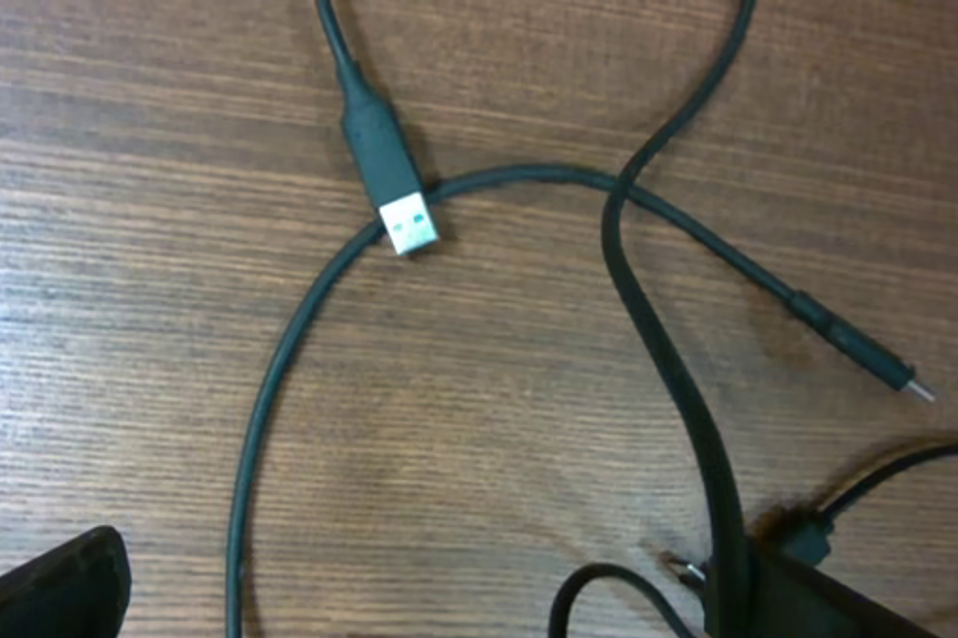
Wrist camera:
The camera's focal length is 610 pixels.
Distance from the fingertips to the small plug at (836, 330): 146 mm.
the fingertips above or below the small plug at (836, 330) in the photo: Below.
